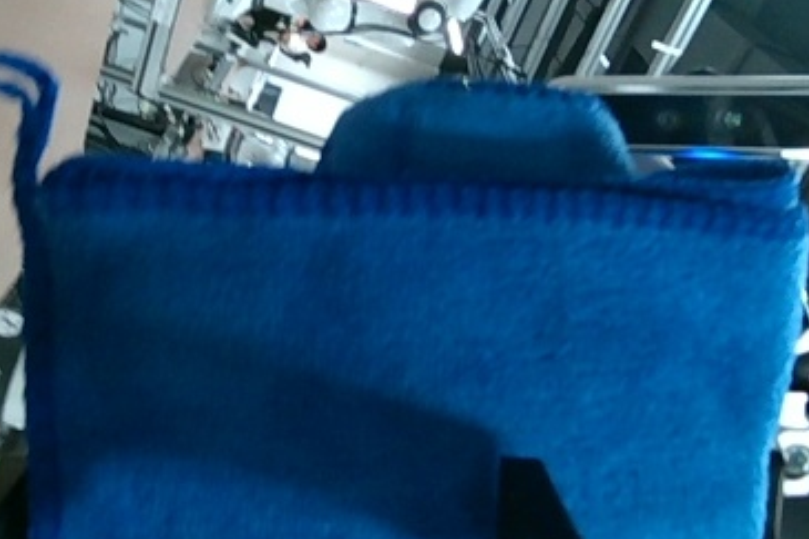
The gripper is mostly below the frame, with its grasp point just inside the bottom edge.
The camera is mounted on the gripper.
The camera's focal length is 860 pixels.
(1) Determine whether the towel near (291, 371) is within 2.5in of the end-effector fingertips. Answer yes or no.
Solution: yes
